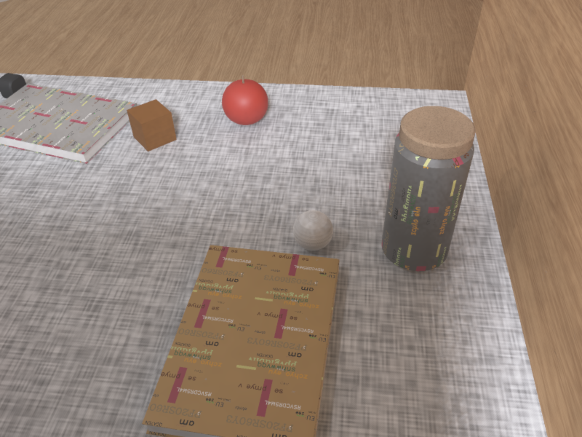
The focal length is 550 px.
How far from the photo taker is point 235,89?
2.242 feet

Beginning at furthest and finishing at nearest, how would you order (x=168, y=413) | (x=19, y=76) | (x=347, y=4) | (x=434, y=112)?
(x=347, y=4) > (x=19, y=76) > (x=434, y=112) > (x=168, y=413)

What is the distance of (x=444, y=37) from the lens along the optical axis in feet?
7.601

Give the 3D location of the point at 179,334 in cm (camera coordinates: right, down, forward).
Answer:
(-9.4, 9.7, 46.1)

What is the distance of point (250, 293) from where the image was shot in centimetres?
49.2

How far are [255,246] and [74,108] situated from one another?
0.350m

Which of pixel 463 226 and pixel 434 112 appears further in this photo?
pixel 463 226

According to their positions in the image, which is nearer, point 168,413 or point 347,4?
point 168,413

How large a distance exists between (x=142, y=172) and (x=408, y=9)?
2209mm

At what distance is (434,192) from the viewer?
0.454 meters

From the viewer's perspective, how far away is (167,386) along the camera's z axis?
1.397 ft

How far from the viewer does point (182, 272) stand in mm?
534

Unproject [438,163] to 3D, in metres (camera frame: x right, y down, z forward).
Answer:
(0.117, -0.044, 0.437)

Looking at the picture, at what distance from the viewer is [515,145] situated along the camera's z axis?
0.528 meters

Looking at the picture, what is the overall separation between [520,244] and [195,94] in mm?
487

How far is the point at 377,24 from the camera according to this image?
2.424 metres

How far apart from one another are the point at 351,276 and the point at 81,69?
6.495ft
